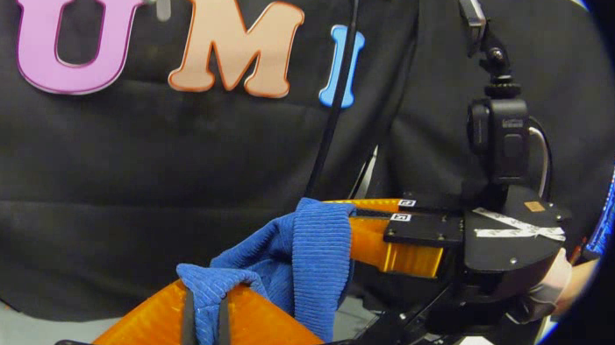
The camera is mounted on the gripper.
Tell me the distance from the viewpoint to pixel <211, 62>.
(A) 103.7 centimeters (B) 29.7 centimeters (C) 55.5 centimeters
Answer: C
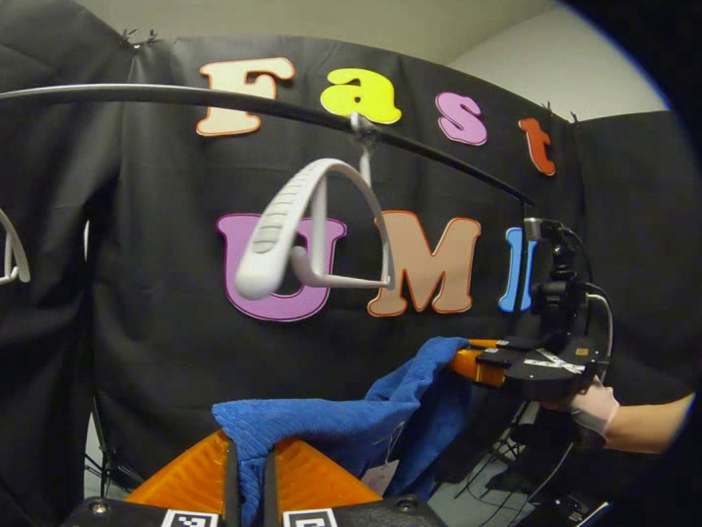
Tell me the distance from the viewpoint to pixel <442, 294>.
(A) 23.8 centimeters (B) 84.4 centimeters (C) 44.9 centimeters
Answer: B
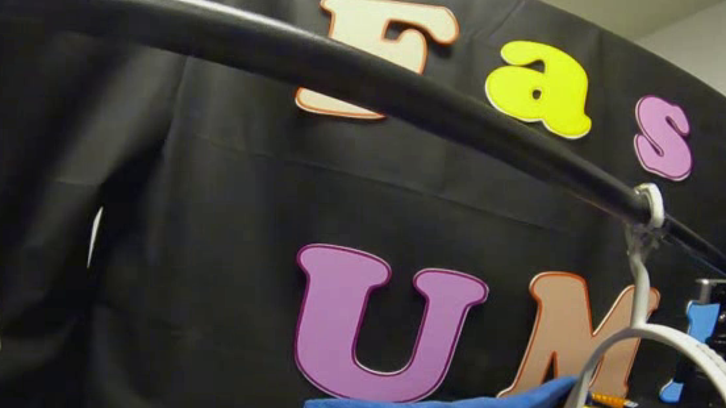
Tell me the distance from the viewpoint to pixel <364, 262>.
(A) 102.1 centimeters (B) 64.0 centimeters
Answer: B
